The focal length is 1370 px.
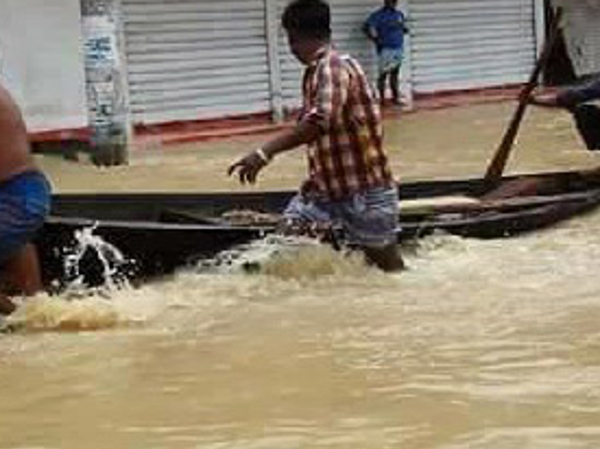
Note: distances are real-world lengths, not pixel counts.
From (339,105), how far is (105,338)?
153 cm

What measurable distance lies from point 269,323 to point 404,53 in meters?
14.0

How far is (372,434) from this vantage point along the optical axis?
3.99m

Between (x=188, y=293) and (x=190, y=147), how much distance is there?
8989 mm

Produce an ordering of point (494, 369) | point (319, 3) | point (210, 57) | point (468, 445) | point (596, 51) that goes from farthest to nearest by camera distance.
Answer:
1. point (596, 51)
2. point (210, 57)
3. point (319, 3)
4. point (494, 369)
5. point (468, 445)

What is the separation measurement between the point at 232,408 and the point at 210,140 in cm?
1161

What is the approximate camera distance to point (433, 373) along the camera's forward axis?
476 centimetres

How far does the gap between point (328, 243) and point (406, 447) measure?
2750 millimetres

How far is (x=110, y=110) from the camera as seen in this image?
42.6 feet

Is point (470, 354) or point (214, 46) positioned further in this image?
point (214, 46)

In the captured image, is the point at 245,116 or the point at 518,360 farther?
the point at 245,116

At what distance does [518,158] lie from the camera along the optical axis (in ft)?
42.0

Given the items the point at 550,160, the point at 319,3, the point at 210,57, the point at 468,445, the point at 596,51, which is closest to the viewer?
the point at 468,445

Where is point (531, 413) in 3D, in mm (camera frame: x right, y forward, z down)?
(692, 4170, 566)

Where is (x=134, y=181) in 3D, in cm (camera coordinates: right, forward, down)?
(-143, 1172, -37)

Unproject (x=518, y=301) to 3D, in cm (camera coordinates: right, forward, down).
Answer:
(95, 605, 34)

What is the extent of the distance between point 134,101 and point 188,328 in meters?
10.4

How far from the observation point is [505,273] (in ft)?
22.3

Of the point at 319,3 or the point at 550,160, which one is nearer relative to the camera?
the point at 319,3

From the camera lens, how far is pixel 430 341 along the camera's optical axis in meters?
5.31

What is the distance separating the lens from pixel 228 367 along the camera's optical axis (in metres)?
5.04

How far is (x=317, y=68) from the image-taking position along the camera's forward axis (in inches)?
244

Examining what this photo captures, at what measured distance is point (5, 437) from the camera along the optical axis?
4.14 m
